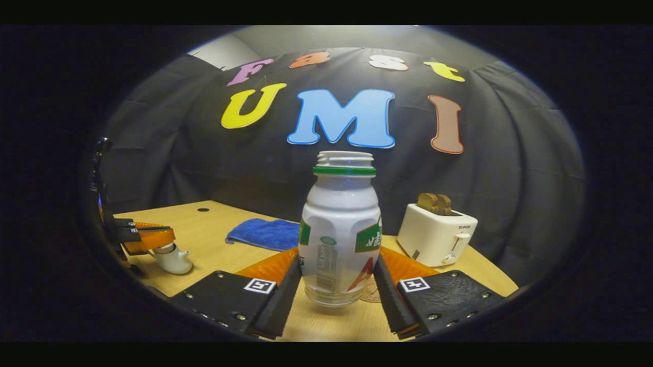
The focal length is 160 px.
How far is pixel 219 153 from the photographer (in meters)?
0.59

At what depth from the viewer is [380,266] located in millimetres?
94

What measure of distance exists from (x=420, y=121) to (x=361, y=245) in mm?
555

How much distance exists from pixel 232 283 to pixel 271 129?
1.993ft

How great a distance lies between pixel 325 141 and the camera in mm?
512

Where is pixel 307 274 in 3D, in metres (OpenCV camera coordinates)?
(-0.015, 0.081, 0.103)

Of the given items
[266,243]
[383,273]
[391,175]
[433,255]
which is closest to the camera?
[383,273]

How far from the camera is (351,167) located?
90mm

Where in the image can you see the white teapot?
(174, 260)

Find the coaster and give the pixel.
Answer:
[372,293]

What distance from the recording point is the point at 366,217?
9.0 centimetres

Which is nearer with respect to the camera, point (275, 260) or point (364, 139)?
point (275, 260)

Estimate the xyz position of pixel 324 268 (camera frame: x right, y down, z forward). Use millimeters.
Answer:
(-1, 66, 93)

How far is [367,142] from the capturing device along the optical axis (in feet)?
1.58

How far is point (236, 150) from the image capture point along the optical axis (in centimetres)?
60.5

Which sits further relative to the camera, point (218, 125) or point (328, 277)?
point (218, 125)

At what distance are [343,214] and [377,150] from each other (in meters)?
0.44

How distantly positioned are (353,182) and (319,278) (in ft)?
0.27

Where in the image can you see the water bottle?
(340, 230)

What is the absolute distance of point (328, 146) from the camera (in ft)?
1.67
